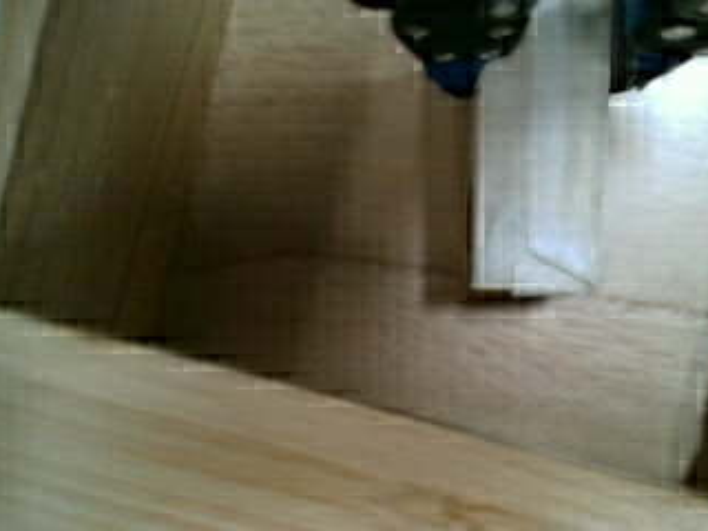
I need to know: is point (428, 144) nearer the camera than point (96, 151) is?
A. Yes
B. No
B. No
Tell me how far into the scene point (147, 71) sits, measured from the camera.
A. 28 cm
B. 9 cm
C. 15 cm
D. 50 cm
C. 15 cm
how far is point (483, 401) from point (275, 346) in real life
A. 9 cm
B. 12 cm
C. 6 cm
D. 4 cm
C. 6 cm
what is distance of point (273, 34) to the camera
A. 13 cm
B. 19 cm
B. 19 cm
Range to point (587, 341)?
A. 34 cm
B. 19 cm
B. 19 cm
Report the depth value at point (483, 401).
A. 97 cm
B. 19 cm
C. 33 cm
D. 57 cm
B. 19 cm
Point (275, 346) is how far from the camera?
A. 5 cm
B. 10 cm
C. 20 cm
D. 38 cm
C. 20 cm
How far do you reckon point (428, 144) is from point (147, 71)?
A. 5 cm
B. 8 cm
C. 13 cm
B. 8 cm
